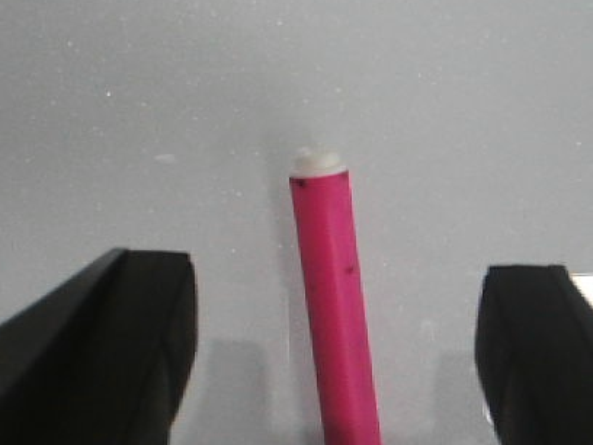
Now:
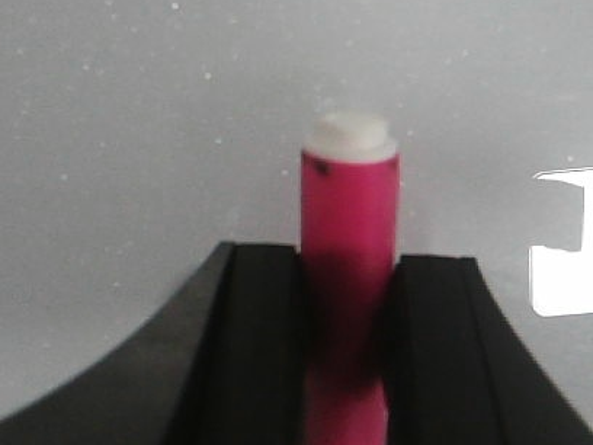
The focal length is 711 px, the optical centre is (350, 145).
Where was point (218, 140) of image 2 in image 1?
[239, 179]
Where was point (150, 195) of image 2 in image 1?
[195, 212]
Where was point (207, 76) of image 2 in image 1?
[235, 140]
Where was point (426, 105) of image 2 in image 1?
[365, 162]
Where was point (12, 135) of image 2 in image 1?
[115, 173]
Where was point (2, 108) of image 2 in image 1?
[111, 156]
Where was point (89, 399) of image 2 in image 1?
on the gripper
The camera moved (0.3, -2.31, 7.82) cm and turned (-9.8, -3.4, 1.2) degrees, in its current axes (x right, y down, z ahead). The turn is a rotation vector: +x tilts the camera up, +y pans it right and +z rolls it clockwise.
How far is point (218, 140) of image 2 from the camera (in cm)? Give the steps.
Same point in image 1: (239, 179)
Lens distortion: small
Corrected for the turn = (239, 179) rotated by (9.8, 3.4, -1.2) degrees = (281, 59)
Shift in y = 59 - 140 = -81 px
Pixels from centre = 59 - 145 = -86 px
Depth = (focal length * move down - pixels from centre * move ahead) / shift = (711 * (-2.31) - (-86) * 7.82) / (-81) = (-1642.41 - (-672.52)) / (-81) = -969.89 / (-81) = 12.0 cm
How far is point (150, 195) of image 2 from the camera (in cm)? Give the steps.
Same point in image 1: (195, 212)
Lens distortion: small
Corrected for the turn = (195, 212) rotated by (9.8, 3.4, -1.2) degrees = (239, 93)
Shift in y = 93 - 195 = -102 px
Pixels from centre = 93 - 145 = -52 px
Depth = (focal length * move down - pixels from centre * move ahead) / shift = (711 * (-2.31) - (-52) * 7.82) / (-102) = (-1642.41 - (-406.64)) / (-102) = -1235.77 / (-102) = 12.1 cm
